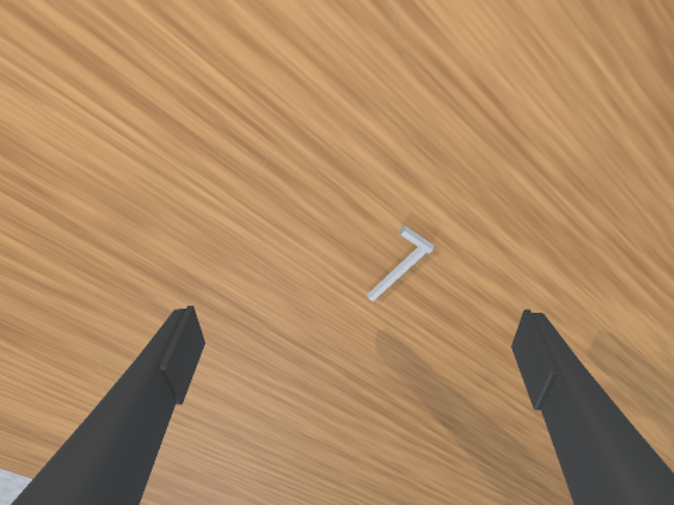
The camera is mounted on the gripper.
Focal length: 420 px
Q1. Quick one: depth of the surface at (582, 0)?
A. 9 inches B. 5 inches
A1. B

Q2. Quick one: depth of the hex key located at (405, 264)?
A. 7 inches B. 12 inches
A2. A

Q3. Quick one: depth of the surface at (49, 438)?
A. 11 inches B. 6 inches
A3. A

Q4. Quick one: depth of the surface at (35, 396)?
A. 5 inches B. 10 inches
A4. B

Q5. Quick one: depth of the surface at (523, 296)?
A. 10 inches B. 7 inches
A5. B

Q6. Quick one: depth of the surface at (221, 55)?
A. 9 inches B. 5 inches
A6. B

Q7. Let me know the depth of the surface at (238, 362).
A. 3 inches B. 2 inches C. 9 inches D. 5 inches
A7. C

